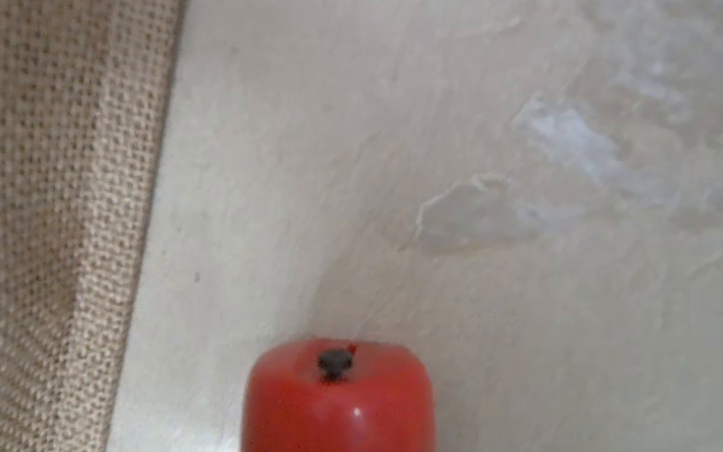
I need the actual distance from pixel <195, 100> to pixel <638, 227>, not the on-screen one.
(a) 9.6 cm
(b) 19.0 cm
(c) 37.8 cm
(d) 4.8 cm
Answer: a
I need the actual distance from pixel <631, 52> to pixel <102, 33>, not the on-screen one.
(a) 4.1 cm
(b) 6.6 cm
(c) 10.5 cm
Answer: c
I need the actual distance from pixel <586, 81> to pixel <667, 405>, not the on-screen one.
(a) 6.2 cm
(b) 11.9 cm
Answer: a
